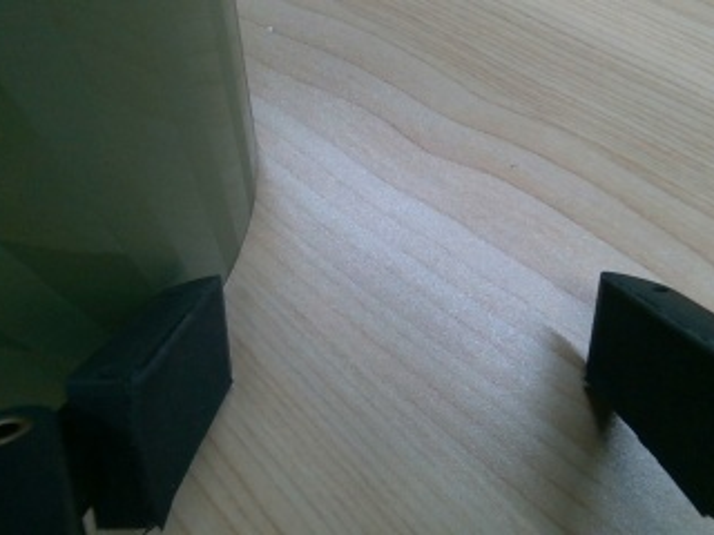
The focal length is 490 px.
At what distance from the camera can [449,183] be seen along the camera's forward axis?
0.126m

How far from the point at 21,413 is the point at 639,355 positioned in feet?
0.279

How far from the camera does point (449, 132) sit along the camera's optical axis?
13.5cm

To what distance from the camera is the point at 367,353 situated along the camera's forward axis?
104mm

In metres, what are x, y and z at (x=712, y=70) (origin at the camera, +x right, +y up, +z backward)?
(0.110, 0.061, -0.146)

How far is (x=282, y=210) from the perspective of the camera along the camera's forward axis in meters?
0.123

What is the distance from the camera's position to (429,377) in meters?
0.101

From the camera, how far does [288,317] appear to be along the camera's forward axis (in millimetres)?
109

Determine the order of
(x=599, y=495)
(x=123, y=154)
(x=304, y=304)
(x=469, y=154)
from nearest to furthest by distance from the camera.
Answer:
1. (x=123, y=154)
2. (x=599, y=495)
3. (x=304, y=304)
4. (x=469, y=154)

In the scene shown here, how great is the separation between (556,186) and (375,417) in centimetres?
7.6

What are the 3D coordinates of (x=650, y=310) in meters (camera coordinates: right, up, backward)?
(0.044, -0.007, -0.071)

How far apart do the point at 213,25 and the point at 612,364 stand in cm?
8.3

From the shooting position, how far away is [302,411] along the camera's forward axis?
99mm

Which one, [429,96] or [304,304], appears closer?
[304,304]

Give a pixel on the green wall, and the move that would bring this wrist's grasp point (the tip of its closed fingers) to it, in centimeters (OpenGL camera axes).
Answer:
(65, 157), offset (-4.4, 1.9, 5.8)

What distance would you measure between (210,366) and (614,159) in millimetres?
115

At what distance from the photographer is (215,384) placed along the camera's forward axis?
8.8 cm

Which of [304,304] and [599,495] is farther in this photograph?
[304,304]
